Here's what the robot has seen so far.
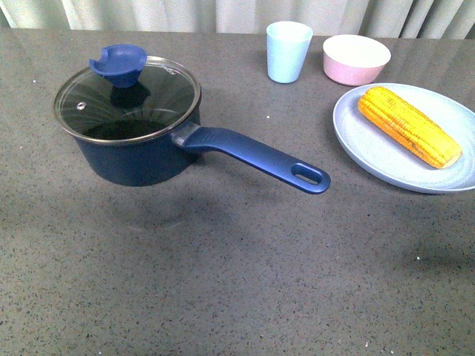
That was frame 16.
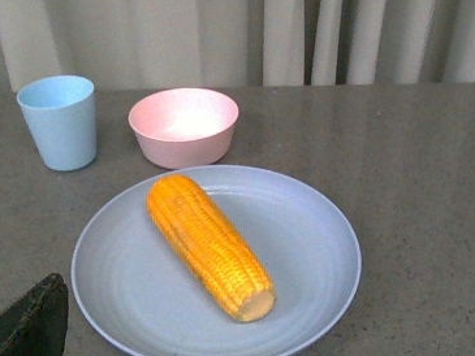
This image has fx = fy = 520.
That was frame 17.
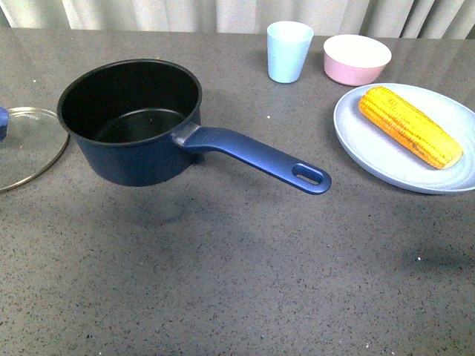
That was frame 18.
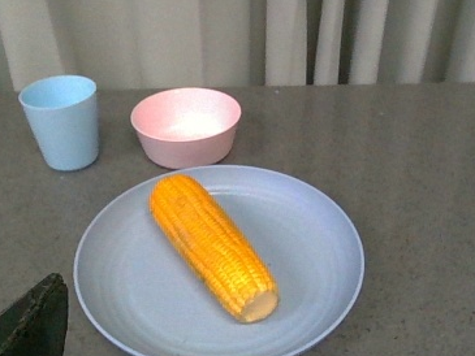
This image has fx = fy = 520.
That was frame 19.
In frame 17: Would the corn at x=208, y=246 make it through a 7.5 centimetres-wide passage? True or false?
true
